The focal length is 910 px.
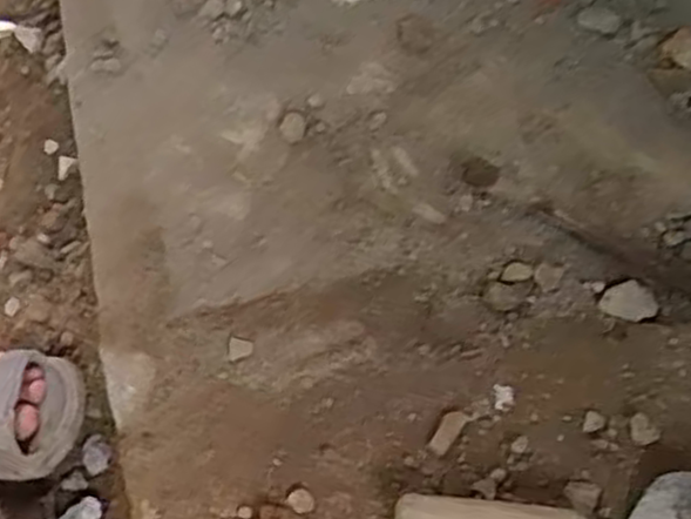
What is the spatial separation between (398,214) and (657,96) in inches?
11.60

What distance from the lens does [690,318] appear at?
740 mm

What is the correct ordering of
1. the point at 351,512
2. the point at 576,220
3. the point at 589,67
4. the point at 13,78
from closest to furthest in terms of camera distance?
the point at 351,512 → the point at 576,220 → the point at 589,67 → the point at 13,78

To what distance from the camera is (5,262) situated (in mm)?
958

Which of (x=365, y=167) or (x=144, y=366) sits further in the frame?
(x=365, y=167)

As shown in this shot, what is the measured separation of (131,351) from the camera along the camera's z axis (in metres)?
0.707

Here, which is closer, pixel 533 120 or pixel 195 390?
pixel 195 390

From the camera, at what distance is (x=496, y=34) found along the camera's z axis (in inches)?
36.53

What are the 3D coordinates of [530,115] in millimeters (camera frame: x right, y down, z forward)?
(172, -133, 854)

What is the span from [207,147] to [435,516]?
408 mm

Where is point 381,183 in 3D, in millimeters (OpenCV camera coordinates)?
(32, -67, 807)

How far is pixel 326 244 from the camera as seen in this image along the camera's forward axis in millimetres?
768

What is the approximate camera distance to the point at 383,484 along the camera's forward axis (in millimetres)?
656

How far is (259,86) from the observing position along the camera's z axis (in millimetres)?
889

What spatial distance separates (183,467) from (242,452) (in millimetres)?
45

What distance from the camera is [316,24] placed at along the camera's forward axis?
0.924 meters

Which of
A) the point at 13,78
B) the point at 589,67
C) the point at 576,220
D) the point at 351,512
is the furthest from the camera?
the point at 13,78

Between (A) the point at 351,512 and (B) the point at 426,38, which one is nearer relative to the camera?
(A) the point at 351,512

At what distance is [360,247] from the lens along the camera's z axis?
766 millimetres

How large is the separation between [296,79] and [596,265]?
335 mm

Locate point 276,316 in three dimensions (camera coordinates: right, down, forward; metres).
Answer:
(-0.056, 0.046, 0.728)

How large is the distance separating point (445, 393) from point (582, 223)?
0.644 ft

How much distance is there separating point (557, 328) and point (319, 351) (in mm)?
194
